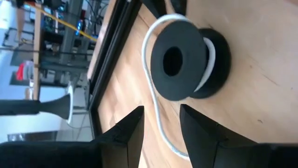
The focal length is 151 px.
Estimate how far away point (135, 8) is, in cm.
25.8
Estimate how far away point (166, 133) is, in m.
0.182
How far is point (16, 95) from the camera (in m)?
3.324
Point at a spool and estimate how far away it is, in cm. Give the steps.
Position in the image: (179, 59)
Endpoints: (150, 62), (231, 58)
Size in pixels = sqrt((231 - 150)^2 + (62 - 58)^2) = 81 px
Physical size: about 7.3 cm
Distance from the camera = focal length * physical size / size in pixels = 151 * 7.3 / 81 = 13.6 cm
